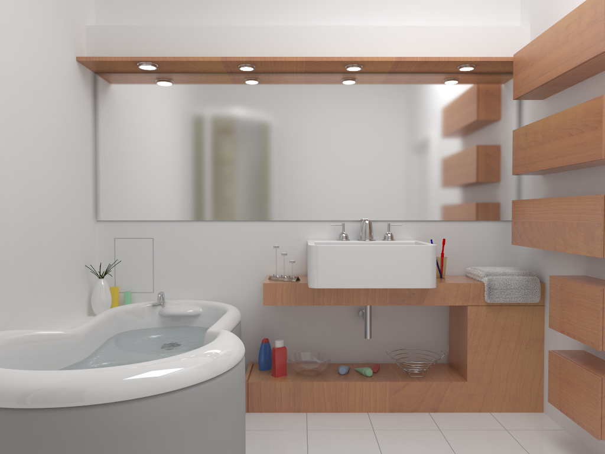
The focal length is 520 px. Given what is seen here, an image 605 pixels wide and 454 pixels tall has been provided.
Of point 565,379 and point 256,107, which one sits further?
point 256,107

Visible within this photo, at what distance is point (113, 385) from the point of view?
55.1 inches

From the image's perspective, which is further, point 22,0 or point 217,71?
point 217,71

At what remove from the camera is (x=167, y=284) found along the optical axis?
10.5ft

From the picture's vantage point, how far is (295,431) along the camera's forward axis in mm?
2603

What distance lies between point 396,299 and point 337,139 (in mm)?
1021

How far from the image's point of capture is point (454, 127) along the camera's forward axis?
3.16 m

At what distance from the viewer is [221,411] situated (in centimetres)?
164

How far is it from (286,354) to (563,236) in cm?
156

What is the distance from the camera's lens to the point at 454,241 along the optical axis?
3.19 metres

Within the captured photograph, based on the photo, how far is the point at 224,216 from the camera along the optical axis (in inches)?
125

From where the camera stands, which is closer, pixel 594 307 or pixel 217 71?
pixel 594 307

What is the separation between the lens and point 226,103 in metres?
3.16

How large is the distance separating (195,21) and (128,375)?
2382 mm

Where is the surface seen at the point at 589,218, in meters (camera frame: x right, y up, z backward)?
(1.15, 0.03, -2.10)

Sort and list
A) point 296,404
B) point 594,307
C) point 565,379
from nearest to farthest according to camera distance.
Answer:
1. point 594,307
2. point 565,379
3. point 296,404

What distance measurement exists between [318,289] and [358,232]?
0.53 metres

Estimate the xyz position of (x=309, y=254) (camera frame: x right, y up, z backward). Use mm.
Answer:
(38, -140, -2664)

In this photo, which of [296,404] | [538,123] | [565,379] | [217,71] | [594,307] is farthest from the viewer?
[217,71]

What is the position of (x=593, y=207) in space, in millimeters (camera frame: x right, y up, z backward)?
(1151, 78, -2073)

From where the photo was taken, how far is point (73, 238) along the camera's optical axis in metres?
2.85

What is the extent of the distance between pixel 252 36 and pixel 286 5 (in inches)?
13.1

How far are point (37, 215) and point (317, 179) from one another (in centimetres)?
153
